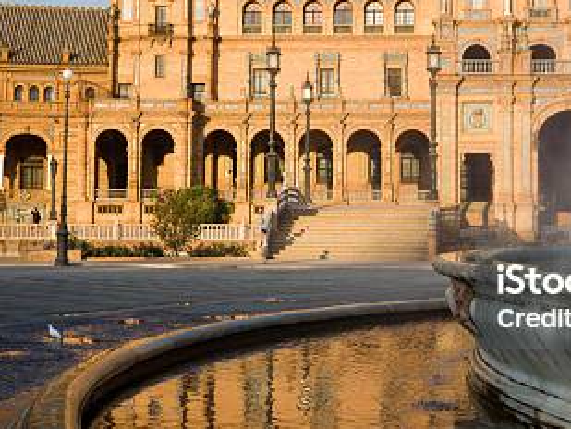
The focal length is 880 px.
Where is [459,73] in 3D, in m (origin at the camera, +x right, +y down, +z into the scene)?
(8.63, -7.03, 42.70)

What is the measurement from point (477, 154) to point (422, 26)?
16430 mm

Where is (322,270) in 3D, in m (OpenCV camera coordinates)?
(1.06, 1.59, 24.92)

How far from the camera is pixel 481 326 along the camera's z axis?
6501 millimetres

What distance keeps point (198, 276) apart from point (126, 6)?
43317mm

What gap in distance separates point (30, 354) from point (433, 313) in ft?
20.1

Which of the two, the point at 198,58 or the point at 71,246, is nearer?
the point at 71,246

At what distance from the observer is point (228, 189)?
189ft

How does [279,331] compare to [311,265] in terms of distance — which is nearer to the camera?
[279,331]

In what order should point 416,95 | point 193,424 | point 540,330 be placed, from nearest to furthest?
point 540,330 → point 193,424 → point 416,95

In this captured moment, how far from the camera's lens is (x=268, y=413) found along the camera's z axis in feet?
22.4

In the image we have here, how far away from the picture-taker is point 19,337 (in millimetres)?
10671

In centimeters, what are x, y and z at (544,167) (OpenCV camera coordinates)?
(1447, -262, 4784)

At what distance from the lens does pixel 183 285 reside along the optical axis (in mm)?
19009

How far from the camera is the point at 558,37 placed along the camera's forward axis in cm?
5193

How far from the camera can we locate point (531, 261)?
8577 millimetres

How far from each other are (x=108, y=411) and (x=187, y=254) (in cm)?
2725

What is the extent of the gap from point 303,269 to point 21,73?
45.3 meters

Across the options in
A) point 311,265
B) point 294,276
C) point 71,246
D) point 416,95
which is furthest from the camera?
point 416,95

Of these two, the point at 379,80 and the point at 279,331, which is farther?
the point at 379,80

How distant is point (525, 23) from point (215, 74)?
2143 centimetres

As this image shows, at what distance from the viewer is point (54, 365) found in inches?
342

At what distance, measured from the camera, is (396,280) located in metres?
21.0
